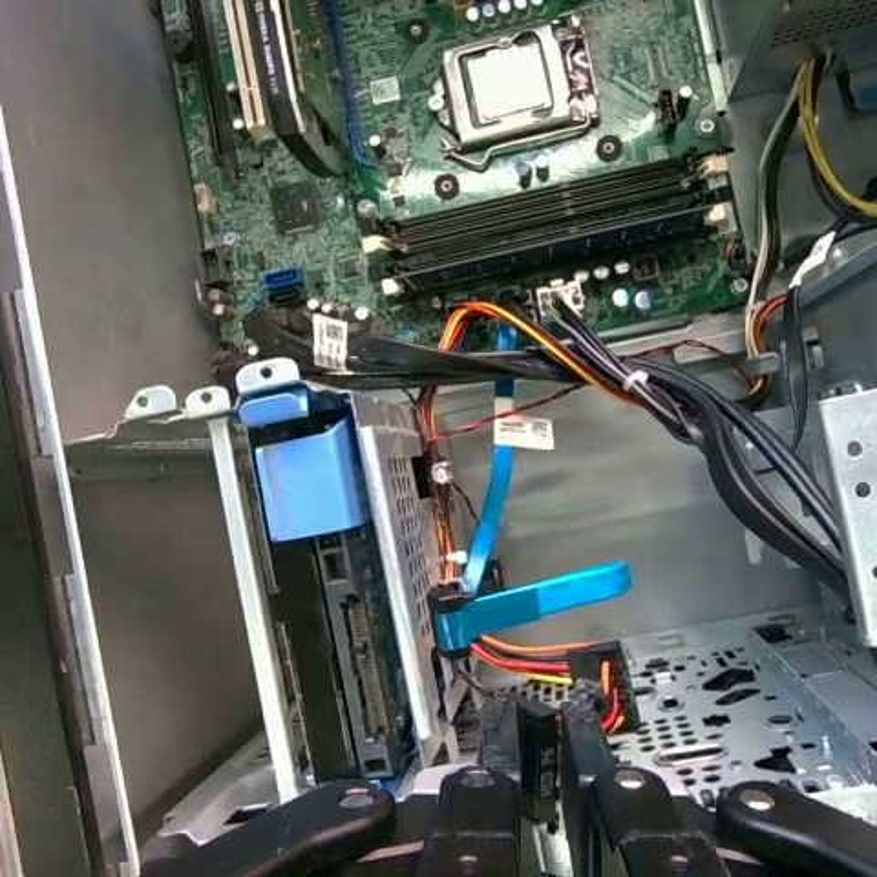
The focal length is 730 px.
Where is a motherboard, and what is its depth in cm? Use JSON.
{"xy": [401, 159], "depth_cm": 33.1}
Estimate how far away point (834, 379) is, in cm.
25.3
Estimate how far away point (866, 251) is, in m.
0.191
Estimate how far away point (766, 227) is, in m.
0.310
